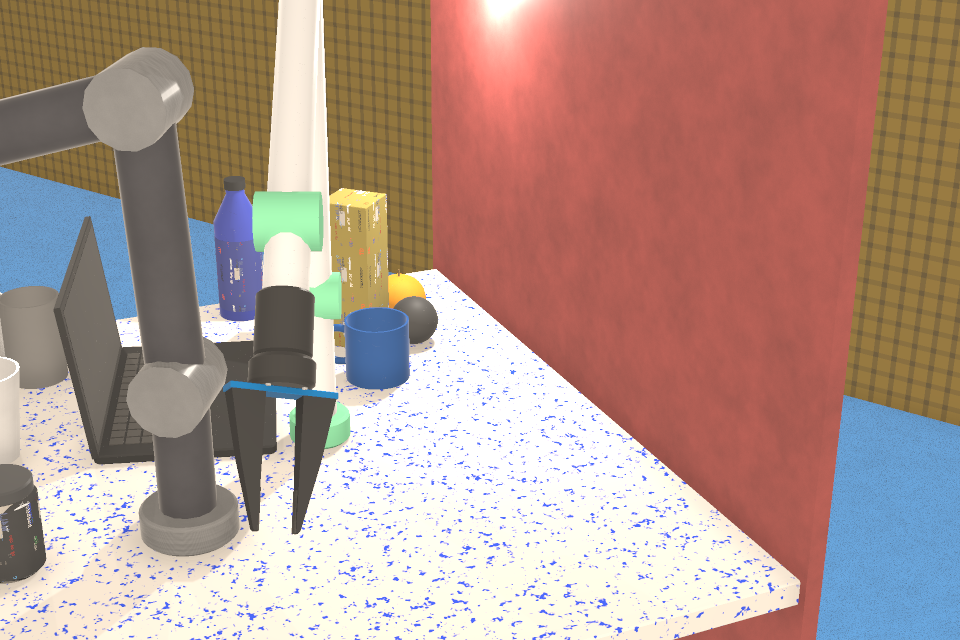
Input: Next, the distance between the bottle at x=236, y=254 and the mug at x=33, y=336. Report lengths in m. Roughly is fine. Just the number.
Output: 0.3
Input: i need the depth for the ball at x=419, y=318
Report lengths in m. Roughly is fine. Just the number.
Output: 2.0
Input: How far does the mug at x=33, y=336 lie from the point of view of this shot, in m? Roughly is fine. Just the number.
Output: 1.9
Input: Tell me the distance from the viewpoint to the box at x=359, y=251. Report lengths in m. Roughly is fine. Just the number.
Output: 2.0
